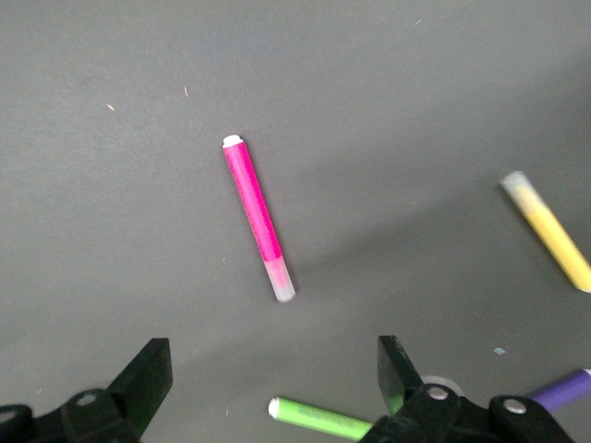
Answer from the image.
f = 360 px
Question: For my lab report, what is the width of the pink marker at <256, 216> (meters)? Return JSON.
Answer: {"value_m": 0.017}

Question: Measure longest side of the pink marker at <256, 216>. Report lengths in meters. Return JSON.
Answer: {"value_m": 0.137}

